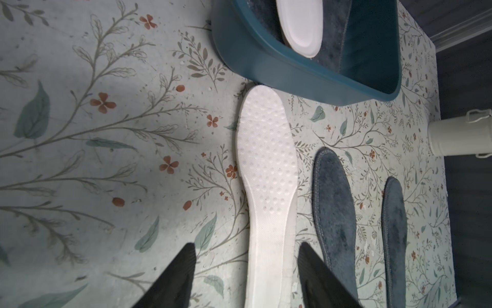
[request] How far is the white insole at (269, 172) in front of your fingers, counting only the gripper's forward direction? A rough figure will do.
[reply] Estimated 0.09 m.
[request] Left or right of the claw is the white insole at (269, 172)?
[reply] The white insole at (269, 172)? right.
